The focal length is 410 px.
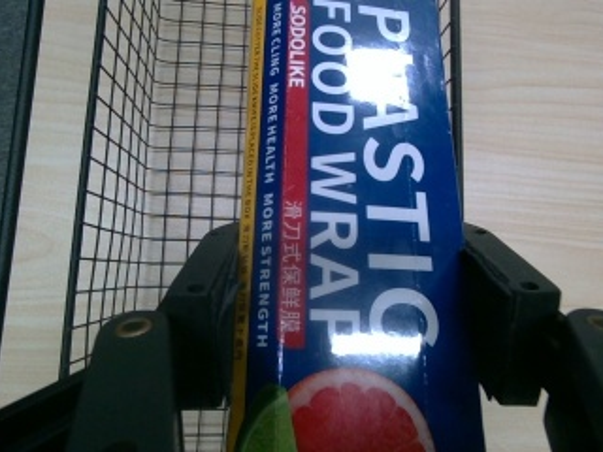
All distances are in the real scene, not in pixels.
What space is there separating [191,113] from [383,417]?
0.689ft

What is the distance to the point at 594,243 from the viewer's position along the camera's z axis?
0.828 ft

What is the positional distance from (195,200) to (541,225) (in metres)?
0.210

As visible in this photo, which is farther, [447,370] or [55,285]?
[55,285]

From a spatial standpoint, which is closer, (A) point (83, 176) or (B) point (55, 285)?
(A) point (83, 176)

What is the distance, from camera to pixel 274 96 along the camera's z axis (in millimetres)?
86

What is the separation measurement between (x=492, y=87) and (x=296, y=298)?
0.800 ft

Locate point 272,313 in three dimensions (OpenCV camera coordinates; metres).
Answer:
(-0.005, 0.016, 0.073)

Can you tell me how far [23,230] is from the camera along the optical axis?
0.224 metres

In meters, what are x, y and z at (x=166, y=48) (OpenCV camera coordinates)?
(-0.080, -0.105, 0.242)

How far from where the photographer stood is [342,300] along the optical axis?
7.5cm

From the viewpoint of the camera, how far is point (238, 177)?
23.6 centimetres

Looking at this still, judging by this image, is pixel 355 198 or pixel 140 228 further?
pixel 140 228

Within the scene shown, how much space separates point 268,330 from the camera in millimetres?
73

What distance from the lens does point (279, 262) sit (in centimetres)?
7.5

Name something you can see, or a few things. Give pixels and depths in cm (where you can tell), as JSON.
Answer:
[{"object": "plastic wrap box", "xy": [358, 217], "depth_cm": 8.0}, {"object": "wire basket", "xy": [140, 142]}]

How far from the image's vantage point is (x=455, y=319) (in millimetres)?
79

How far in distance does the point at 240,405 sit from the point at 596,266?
0.864 feet
